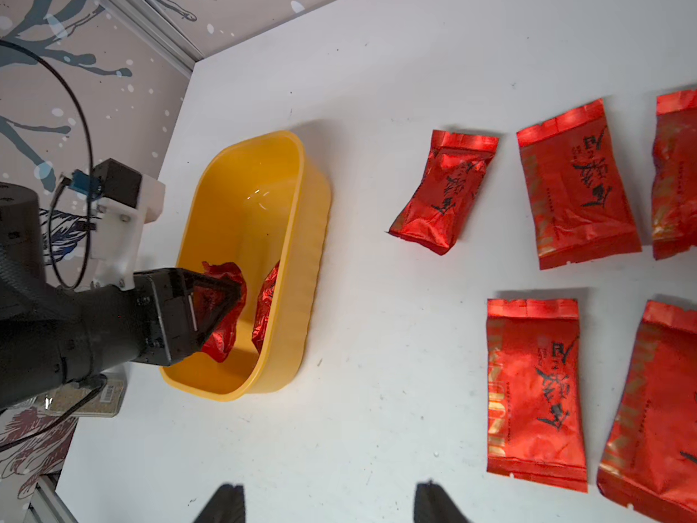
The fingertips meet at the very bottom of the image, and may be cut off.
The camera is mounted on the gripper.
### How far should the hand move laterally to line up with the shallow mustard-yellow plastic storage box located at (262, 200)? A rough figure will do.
8 centimetres left

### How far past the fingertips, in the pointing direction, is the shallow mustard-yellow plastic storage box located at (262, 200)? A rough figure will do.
39 centimetres

